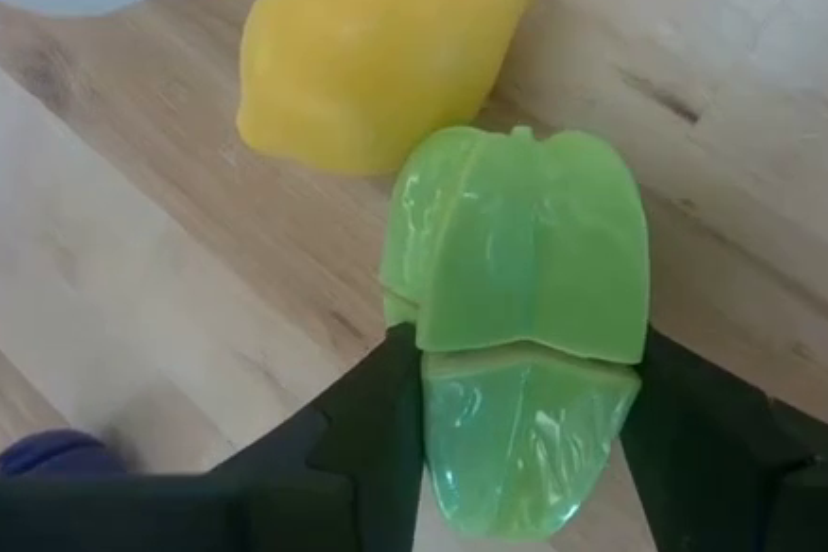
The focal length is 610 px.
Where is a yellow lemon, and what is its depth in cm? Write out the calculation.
Location: (375, 50)
Edges: (243, 36), (503, 60)
Span in the image = √((503 - 243)² + (60 - 36)²) = 261 px
True span ≈ 4.7 cm
Distance = focal length · true span / span in the image = 610 · 4.7 / 261 = 11.0 cm
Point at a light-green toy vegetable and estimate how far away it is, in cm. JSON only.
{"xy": [515, 265], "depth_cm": 8.8}
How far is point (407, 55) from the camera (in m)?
0.10
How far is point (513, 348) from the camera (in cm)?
9.1
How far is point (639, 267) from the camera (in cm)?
8.8
